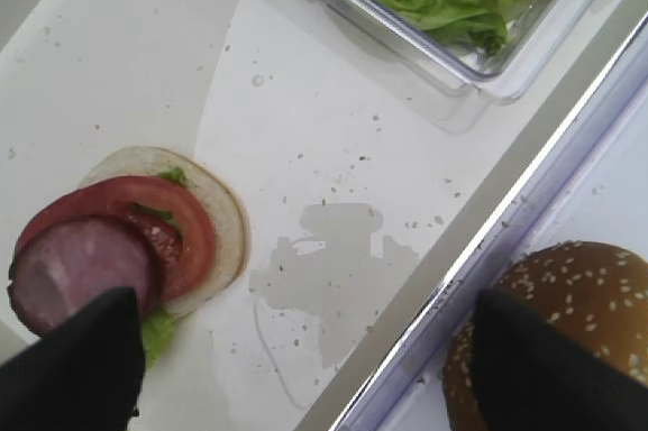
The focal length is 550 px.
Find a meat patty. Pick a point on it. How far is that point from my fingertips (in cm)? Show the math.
Where the fingertips would meet: pixel (306, 331), depth ≈ 11.9 cm
Meat patty: pixel (88, 255), depth ≈ 22.9 cm
Ahead = object depth - fingertip depth = 22.9 - 11.9 = 11.0 cm
Right of the fingertips ≈ -9.1 cm
Down from the fingertips ≈ -0.1 cm
Total distance = sqrt(ahead^2 + right^2 + down^2) = sqrt(11.0^2 + (-9.1)^2 + (-0.1)^2) = 14.3 cm
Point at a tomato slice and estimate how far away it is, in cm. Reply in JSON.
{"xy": [110, 196], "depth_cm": 24.4}
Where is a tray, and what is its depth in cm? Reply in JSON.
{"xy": [504, 75], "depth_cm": 21.1}
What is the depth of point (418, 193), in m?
0.26
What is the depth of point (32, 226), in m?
0.24
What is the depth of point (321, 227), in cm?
26.4
